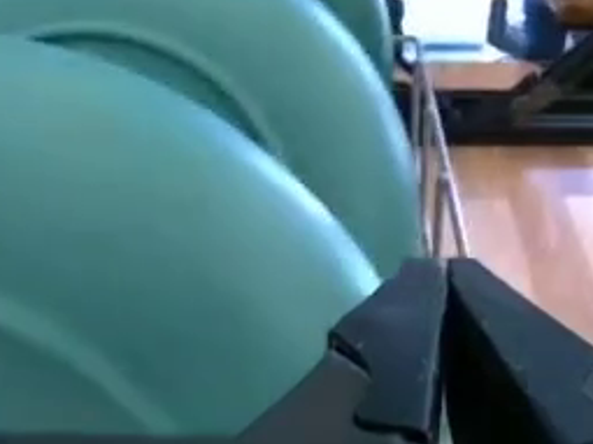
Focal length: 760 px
Query: Is the spot at (466, 56) nearer to the point the photo was taken from than the spot at (282, 414)? Write 1 for yes and 0 for no.
Result: 0
Query: How far into the scene is the spot at (491, 101), counting from the camera? Use centimeters. Just the number.
Result: 63.8
Query: Quick one: depth of the spot at (512, 380)? Use centimeters. Just the number.
Result: 6.8
Query: Depth to the spot at (552, 228), please. Use centimeters. Just the number.
Result: 52.6
Query: Roughly how far is the spot at (503, 124) from the spot at (552, 228) in the actual scene? Use centimeters. Just the number.
Result: 13.1
Query: For this image, determine the depth of the spot at (587, 201). Use centimeters. Just the number.
Result: 54.9
Query: Compute the depth of the spot at (503, 124) in camera coordinates. Use centimeters. Just the number.
Result: 62.3
